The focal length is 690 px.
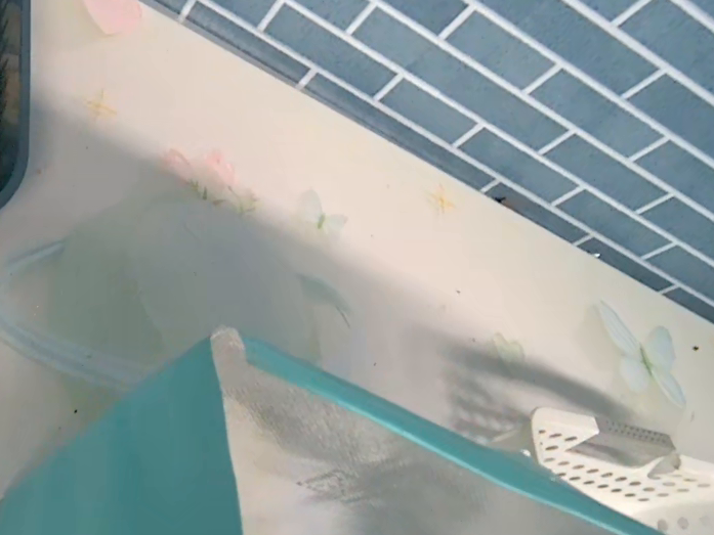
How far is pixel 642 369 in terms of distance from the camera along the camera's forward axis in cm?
75.4

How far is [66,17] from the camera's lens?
0.466 meters

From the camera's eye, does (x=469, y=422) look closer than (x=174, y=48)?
No

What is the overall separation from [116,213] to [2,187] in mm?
102

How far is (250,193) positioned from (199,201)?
1.89 inches

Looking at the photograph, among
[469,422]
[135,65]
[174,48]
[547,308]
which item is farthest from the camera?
[547,308]

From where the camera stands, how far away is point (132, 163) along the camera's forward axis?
0.457 metres

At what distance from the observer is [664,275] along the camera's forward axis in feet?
2.771

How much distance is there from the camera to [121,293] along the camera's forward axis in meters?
0.414

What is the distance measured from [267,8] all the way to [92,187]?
0.232 meters

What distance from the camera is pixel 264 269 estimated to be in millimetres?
498

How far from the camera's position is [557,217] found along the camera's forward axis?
2.534 ft

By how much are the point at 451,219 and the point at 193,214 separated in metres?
0.271

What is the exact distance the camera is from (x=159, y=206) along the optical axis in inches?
18.04

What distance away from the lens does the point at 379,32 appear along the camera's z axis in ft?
1.928

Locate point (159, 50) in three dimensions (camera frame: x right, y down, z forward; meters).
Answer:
(-0.158, -0.160, 0.514)

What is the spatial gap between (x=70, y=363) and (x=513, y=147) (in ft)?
1.531

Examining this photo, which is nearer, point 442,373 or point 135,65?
point 135,65

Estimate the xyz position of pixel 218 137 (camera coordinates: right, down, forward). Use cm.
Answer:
(-11.0, -9.3, 51.9)

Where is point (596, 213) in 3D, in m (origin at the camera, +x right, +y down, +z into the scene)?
(0.224, -0.054, 0.767)

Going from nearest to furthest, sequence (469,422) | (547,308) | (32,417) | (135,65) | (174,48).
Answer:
(32,417), (135,65), (174,48), (469,422), (547,308)

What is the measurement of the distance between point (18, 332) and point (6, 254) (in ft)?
0.152

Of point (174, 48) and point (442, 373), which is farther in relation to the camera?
point (442, 373)
